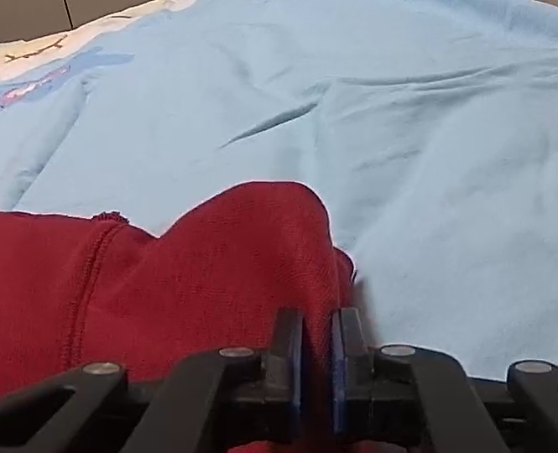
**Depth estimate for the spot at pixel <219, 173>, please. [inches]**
13.4 in

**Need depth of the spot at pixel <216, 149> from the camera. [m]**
0.374 m

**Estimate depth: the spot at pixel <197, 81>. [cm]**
50.9 cm

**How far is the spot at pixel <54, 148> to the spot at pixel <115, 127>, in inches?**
2.2 in

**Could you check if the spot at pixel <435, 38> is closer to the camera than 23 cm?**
no

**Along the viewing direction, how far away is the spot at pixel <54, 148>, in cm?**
47.6 cm

